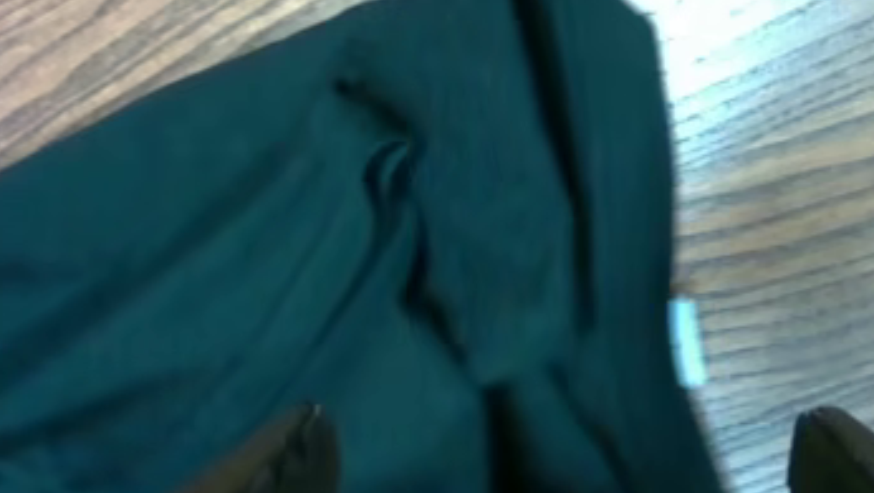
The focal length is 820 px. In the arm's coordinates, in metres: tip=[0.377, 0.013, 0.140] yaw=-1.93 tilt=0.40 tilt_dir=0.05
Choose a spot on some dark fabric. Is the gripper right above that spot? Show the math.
Dark fabric: pixel (352, 231)
Going straight down, the gripper lands at: (645, 239)
Error right in the picture ≈ -0.087 m
Error up in the picture ≈ -0.001 m
Picture right, in the arm's axes = (cos(yaw), sin(yaw)) = (cos(-1.93), sin(-1.93)) = (-0.352, -0.936)
Picture up, in the arm's axes = (-sin(yaw), cos(yaw)) = (0.936, -0.352)
Move = error right × picture right + error up × picture up = -0.087 × (-0.352, -0.936) + (-0.001) × (0.936, -0.352) = (0.030, 0.082) m
Goal = tip + move = (0.377, 0.013) + (0.030, 0.082) = (0.407, 0.095) m
Distance to move = √(0.030² + 0.082²) = 0.087 m
Lined up (within 0.02 m)? 0.087 ≥ 0.02, so no
